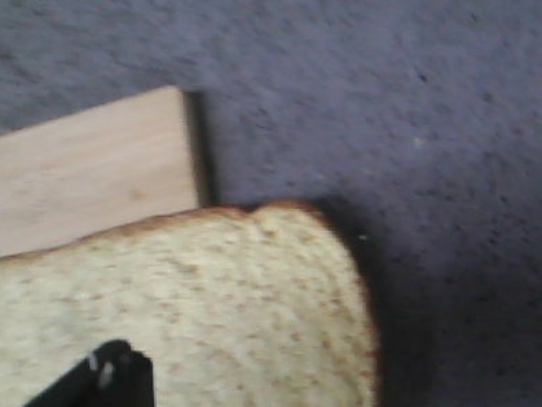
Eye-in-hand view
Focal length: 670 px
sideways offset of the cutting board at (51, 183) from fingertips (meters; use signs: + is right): -0.119
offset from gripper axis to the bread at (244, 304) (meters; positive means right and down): -0.036, 0.045
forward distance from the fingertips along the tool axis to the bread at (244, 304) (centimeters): 10.8
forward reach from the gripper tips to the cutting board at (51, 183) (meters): 0.163
